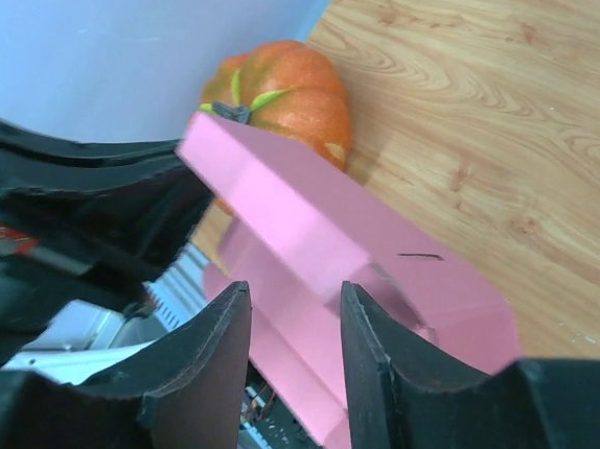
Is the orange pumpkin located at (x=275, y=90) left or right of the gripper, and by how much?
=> 1.7cm to the left
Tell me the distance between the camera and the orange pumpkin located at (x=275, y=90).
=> 50.6cm
